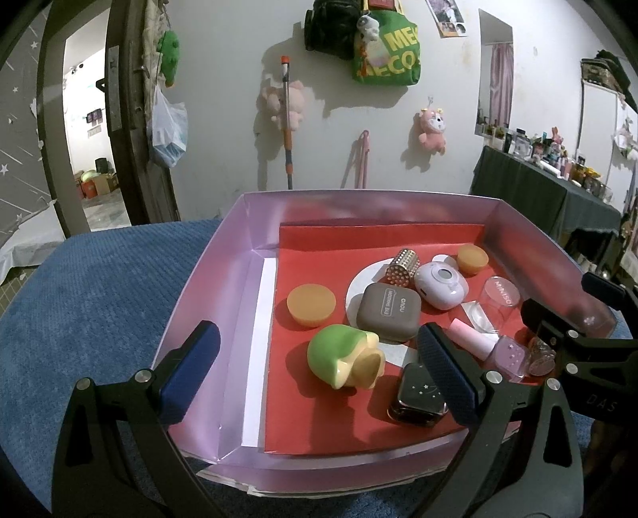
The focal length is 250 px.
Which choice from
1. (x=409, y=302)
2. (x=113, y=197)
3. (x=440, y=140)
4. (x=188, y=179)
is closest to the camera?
(x=409, y=302)

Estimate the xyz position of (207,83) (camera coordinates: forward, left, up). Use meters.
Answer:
(0.900, 0.533, 0.837)

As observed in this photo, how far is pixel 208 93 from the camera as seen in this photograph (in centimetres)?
93.5

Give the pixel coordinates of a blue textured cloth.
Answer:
(100, 287)

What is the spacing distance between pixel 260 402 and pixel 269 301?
3.63 inches

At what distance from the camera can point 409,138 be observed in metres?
1.128

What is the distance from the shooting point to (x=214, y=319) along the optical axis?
0.489ft

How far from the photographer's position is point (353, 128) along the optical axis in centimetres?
109.6

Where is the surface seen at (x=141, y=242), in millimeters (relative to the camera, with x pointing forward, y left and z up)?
(283, 247, 17)

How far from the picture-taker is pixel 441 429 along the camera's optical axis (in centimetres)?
10.8

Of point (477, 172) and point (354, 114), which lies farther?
point (477, 172)

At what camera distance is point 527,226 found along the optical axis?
0.200m

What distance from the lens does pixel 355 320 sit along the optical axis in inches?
7.44

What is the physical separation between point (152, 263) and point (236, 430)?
0.218 metres

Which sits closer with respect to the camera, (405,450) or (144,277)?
(405,450)

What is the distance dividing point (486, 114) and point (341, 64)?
0.896 metres

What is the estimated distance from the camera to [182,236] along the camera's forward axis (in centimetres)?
29.6

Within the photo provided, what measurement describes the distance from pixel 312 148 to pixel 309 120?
0.462 ft
